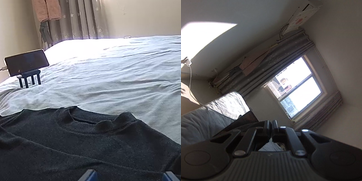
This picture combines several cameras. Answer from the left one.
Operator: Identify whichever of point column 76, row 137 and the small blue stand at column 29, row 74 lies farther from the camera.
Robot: the small blue stand at column 29, row 74
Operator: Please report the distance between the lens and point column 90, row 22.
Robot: approx. 2.265 m
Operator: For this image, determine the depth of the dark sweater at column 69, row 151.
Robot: approx. 0.310 m
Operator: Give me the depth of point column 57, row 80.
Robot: approx. 0.729 m
